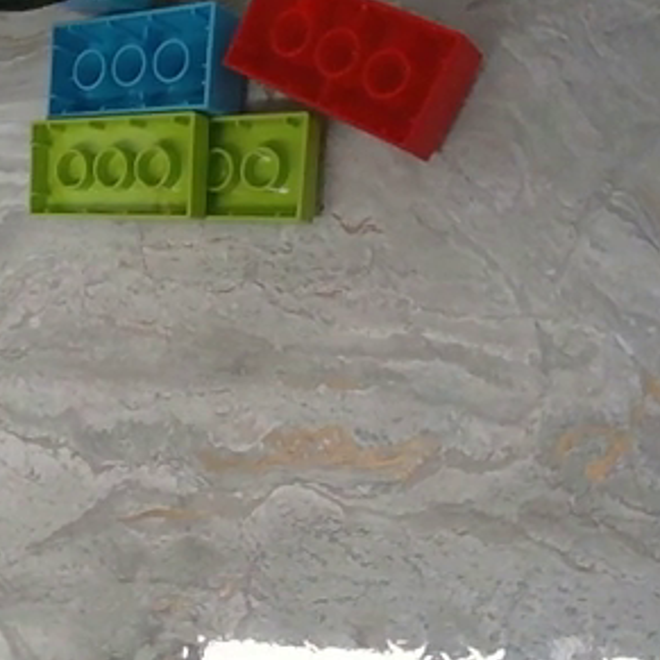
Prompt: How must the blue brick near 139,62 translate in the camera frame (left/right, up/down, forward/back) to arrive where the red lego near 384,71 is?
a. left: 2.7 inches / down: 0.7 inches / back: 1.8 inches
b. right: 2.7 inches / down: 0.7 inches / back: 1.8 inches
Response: b.

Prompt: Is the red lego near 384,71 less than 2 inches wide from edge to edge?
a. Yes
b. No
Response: a.

